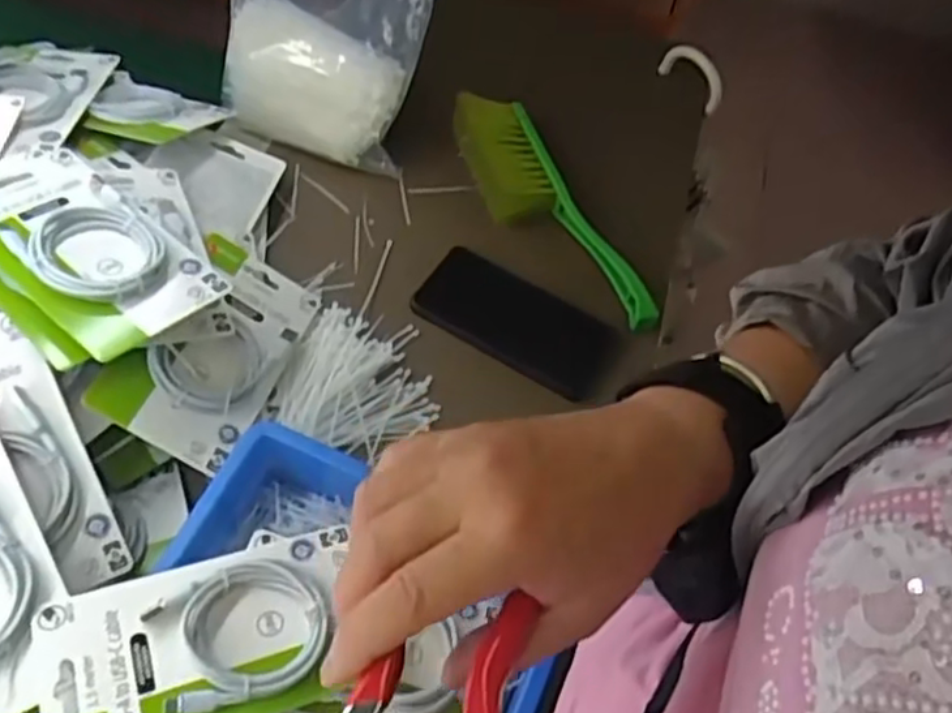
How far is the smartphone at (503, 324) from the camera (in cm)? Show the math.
Edge pixels: (429, 274), (605, 373)
Actual size across the line of sight ≈ 17.3 cm
Apparent size = √((605 - 429)² + (373 - 274)²) = 202 px
Focal length ≈ 810 px
Depth = focal length × actual size / apparent size = 810 × 17.3 / 202 = 69.4 cm
